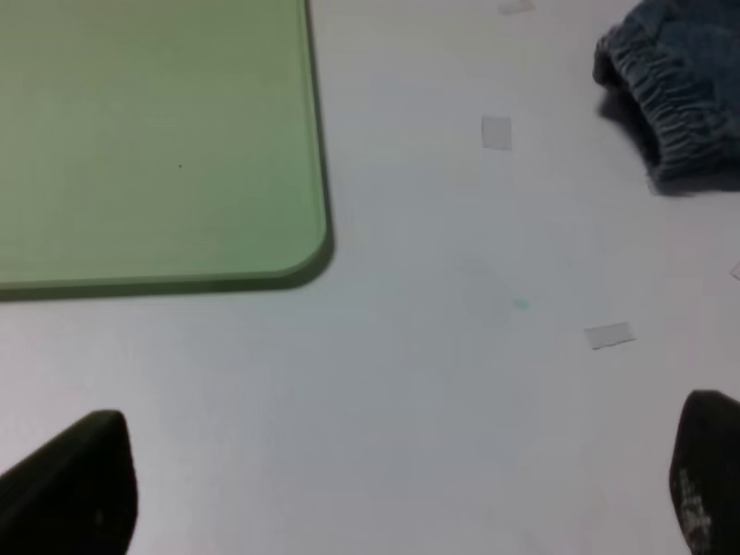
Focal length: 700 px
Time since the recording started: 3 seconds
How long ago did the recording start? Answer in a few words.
3 seconds
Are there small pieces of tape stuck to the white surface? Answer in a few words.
Yes, there are
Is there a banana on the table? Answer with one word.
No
How far does the camera sit from pixel 331,505 (centimetres)? No need to be exact. Write numbers in words.
Thirty-four centimetres.
Which is farther from the spot the photo was taken from, pixel 540,530 or pixel 311,101?
Pixel 311,101.
How far does the tray at 152,138 lie from the point of view of this shot (centimetres)? No need to be exact. Write numbers in words.
Forty-four centimetres.
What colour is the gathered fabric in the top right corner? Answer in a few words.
Dark blue
Would the waistband at 681,93 be farther from the viewpoint than pixel 645,474?
Yes.
